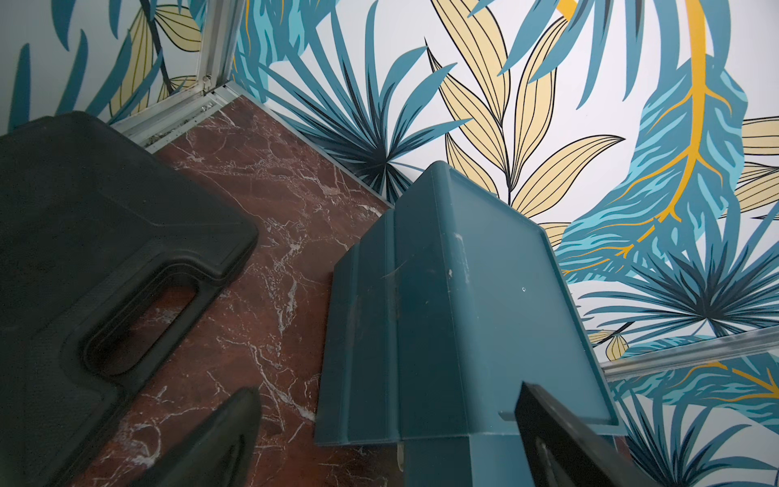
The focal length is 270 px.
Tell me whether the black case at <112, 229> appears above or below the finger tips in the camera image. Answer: above
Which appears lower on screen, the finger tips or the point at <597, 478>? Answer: the point at <597, 478>
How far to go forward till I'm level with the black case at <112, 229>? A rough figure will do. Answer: 0.14 meters
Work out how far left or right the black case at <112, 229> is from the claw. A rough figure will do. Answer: left: 0.22 meters
